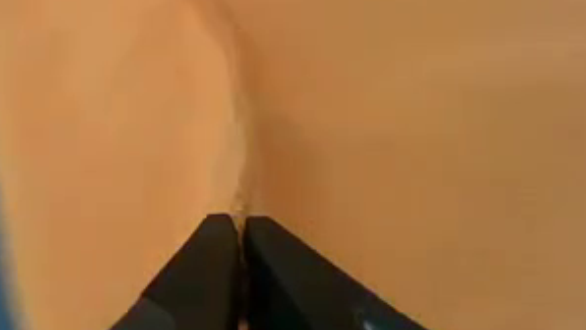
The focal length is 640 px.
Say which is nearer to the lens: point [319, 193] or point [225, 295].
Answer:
point [225, 295]
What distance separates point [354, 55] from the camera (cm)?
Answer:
18.4 cm
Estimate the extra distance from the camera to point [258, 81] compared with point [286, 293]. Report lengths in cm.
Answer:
10.8 cm
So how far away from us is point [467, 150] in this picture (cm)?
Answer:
18.0 cm
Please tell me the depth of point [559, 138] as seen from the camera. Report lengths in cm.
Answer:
17.8 cm
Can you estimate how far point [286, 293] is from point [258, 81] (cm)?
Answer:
11.6 cm
